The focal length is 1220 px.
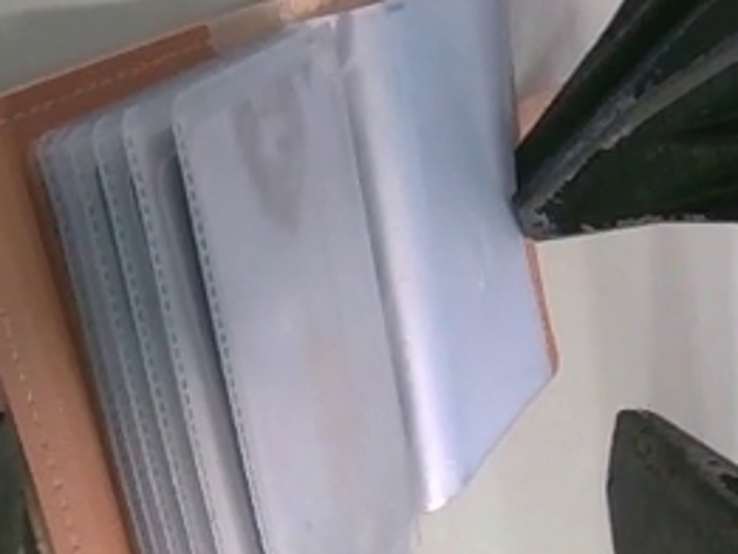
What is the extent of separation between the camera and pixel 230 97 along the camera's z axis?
164 mm

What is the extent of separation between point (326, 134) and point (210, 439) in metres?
0.057

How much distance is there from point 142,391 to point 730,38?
0.406 feet

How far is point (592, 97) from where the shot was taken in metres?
0.246

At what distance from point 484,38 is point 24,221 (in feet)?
0.420

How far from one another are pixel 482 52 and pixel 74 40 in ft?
0.351

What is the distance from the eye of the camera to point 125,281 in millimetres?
150

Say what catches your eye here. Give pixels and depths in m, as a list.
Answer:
- holder (312,433): 0.181 m

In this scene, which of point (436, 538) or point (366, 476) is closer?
point (366, 476)

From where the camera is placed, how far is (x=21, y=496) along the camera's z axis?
5.75 inches

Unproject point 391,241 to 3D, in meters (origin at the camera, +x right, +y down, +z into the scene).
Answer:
(0.004, -0.006, 0.214)

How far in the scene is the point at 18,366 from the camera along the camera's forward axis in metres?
0.146

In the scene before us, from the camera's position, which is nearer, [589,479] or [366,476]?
[366,476]

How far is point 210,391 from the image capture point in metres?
0.159

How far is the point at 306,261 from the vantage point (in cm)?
18.3

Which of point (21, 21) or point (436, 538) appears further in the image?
point (436, 538)

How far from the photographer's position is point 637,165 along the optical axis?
0.244 metres

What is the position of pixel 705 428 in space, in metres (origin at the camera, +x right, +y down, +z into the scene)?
(0.117, 0.053, 0.427)
